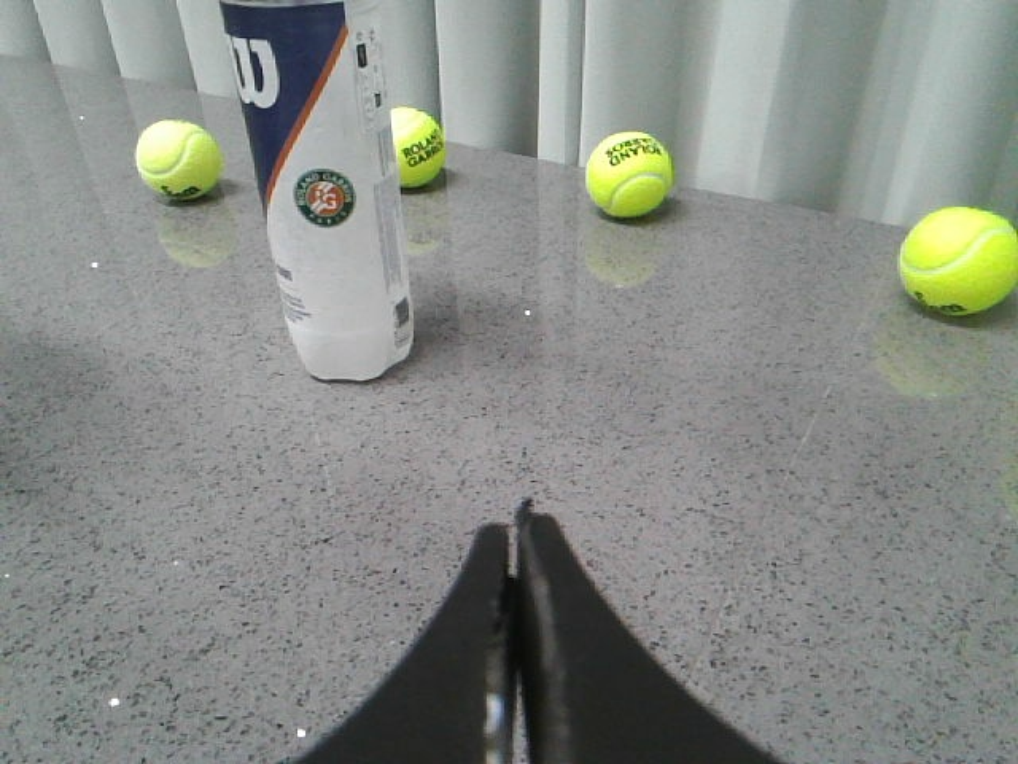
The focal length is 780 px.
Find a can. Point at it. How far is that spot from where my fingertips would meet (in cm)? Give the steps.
Where the fingertips would meet: pixel (523, 578), depth ≈ 11.7 cm
Can: pixel (309, 70), depth ≈ 34.3 cm
Forward = object depth - fingertip depth = 34.3 - 11.7 = 22.6 cm
Right of the fingertips ≈ -8.8 cm
Down from the fingertips ≈ -15.9 cm
Straight-line distance = √(forward² + right² + down²) = √(22.6² + (-8.8)² + (-15.9)²) = 29.0 cm
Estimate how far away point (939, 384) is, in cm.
44.4
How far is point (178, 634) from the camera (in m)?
0.314
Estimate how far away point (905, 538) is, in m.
0.349
